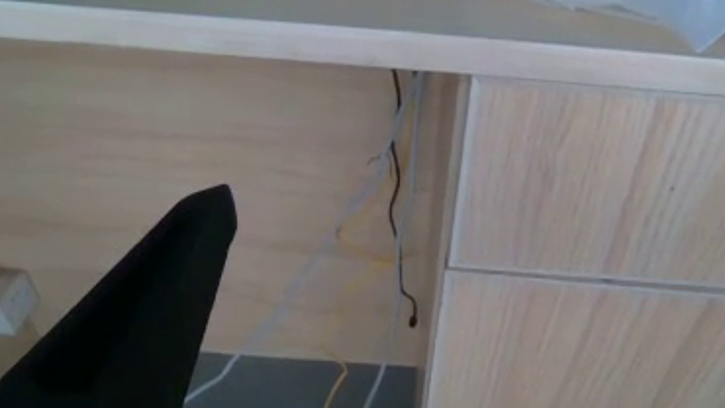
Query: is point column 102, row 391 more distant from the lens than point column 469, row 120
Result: No
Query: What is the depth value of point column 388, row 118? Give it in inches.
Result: Approximately 35.2 in
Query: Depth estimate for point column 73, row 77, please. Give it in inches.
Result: Approximately 36.4 in
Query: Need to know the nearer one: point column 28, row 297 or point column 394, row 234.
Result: Point column 394, row 234
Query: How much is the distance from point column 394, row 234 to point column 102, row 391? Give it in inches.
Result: Approximately 37.5 in
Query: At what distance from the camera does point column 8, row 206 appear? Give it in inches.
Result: Approximately 43.3 in
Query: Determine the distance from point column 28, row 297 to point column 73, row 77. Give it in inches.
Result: Approximately 18.9 in
